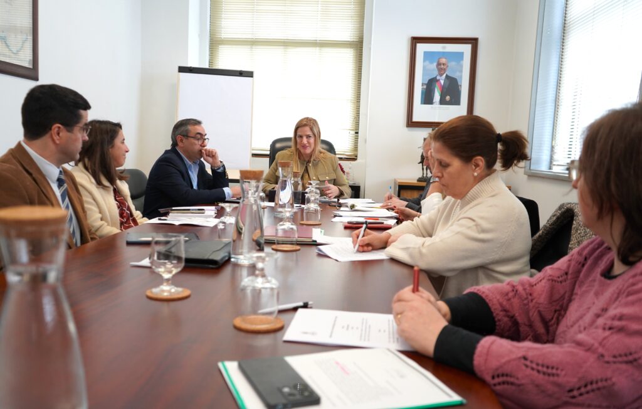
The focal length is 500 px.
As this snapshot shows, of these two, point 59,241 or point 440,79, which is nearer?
point 59,241

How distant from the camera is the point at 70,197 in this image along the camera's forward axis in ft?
6.81

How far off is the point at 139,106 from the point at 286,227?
3611 millimetres

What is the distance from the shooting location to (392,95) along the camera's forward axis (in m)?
4.88

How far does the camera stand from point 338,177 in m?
4.11

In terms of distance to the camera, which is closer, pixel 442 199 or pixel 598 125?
pixel 598 125

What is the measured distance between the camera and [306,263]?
150 centimetres

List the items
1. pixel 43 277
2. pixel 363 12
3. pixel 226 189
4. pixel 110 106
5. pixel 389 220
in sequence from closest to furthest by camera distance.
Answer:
pixel 43 277, pixel 389 220, pixel 226 189, pixel 110 106, pixel 363 12

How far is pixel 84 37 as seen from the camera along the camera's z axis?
3.86 m

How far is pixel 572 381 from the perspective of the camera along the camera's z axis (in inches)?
29.2

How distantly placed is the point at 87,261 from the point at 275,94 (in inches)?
165

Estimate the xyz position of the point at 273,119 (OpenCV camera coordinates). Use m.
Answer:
(-0.52, -0.93, 5.43)

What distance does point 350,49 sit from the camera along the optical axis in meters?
5.31

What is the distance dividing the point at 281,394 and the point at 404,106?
4490mm

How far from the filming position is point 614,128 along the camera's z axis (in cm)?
84

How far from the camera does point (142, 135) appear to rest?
5.01 metres

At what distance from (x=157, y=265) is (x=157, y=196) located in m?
2.23

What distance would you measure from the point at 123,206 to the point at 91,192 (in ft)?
0.88

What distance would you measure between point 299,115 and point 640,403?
486cm

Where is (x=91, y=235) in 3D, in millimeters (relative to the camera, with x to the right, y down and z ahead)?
(-1027, 139, 2229)

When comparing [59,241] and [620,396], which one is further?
[620,396]

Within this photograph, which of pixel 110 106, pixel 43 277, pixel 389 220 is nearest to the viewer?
pixel 43 277

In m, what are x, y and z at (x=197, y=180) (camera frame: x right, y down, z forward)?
(-0.91, -0.17, 3.66)
